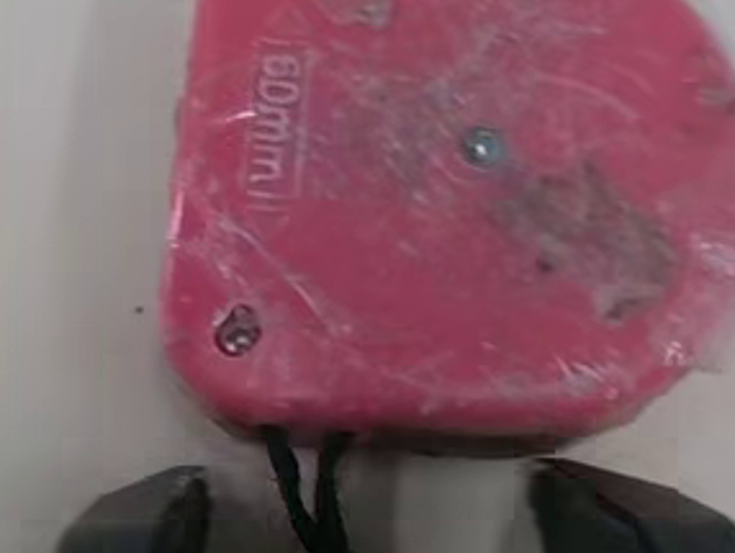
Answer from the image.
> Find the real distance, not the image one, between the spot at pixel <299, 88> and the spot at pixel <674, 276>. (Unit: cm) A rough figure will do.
roughly 4 centimetres
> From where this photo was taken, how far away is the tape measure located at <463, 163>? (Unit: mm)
roughly 101 millimetres
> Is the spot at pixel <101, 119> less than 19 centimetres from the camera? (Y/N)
Y
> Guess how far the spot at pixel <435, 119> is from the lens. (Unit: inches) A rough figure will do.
roughly 4 inches
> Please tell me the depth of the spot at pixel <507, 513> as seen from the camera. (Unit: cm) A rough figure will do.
roughly 10 centimetres
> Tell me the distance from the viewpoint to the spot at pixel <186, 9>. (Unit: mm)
roughly 125 millimetres
